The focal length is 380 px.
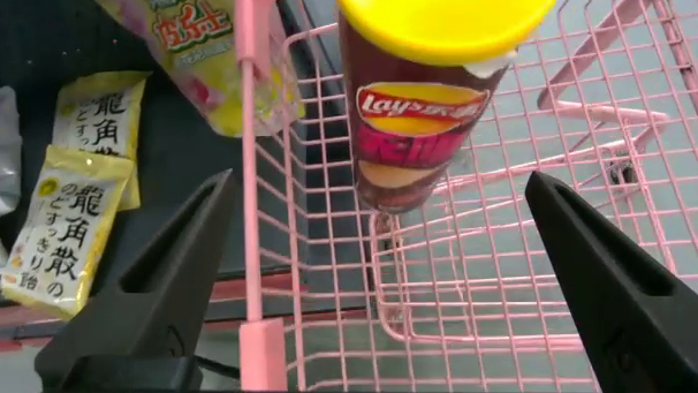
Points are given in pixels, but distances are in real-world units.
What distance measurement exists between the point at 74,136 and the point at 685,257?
3.414 ft

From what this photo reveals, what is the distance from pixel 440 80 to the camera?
0.426 ft

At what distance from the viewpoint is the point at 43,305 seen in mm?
434

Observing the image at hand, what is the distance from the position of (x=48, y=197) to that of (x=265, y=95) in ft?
1.00

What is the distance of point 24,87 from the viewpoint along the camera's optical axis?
1.722 feet

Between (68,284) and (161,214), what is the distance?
0.401 ft

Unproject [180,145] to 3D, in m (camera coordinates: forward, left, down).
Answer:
(0.473, 0.209, -0.063)

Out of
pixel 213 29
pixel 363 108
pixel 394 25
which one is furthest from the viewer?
pixel 213 29

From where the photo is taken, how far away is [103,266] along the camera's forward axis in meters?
0.45

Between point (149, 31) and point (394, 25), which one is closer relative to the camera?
point (394, 25)

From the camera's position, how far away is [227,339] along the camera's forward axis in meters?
0.89

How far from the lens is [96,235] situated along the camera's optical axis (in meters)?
0.43

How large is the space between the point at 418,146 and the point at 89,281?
0.43 m

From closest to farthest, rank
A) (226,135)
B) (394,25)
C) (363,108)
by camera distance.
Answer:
(394,25)
(363,108)
(226,135)

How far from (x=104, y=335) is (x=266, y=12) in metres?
0.23

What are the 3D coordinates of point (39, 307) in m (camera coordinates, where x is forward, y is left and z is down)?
(0.436, 0.354, 0.126)

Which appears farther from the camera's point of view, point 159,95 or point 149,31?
point 159,95

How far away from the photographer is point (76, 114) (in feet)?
1.61

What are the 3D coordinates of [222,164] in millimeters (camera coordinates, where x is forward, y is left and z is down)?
(454, 150, -38)

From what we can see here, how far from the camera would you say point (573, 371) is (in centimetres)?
77.6

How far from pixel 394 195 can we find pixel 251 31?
135 mm

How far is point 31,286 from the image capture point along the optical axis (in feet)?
1.44
